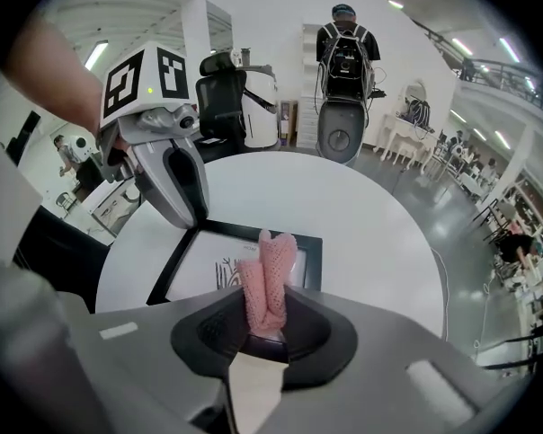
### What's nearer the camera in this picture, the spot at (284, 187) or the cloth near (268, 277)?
The cloth near (268, 277) is nearer.

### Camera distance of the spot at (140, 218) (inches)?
About 6.9 in.

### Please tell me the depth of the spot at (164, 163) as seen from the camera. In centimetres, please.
Somewhere near 11.0 cm.

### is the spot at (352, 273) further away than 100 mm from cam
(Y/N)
Y

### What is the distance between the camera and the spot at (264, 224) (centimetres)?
Looks like 17.9 cm.

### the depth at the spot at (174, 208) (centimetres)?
Its depth is about 11.8 cm.

